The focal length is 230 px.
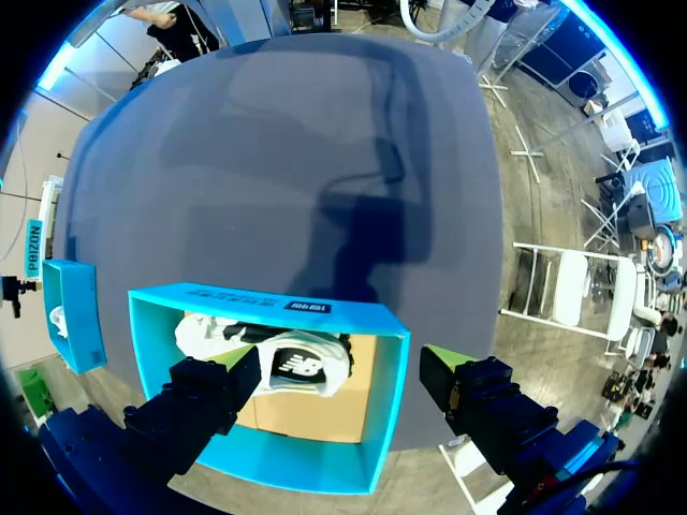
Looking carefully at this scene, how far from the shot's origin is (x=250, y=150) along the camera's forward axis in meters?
0.35

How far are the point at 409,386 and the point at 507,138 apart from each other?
174.6cm

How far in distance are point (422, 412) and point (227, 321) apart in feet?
1.28

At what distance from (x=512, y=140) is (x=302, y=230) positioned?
5.801ft

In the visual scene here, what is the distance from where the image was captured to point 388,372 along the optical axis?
0.26m

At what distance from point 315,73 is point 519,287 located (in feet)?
5.09

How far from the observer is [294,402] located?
0.35 metres

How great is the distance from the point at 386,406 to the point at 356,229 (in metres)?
0.26

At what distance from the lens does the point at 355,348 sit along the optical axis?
34.9 cm

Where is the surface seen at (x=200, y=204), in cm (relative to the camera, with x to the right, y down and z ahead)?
(-26.3, -10.8, 35.2)

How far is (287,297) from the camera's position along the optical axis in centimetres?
32.9

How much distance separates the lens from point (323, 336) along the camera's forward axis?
29.3cm

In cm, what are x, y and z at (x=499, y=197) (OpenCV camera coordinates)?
(31.1, -12.7, 35.6)

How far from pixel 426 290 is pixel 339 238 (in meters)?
0.17

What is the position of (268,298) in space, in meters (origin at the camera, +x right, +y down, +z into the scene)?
(-0.103, 0.051, 0.306)

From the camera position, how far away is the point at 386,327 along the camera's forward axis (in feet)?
0.72

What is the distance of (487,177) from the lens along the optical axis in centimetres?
35.5

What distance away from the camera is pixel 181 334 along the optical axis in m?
0.28
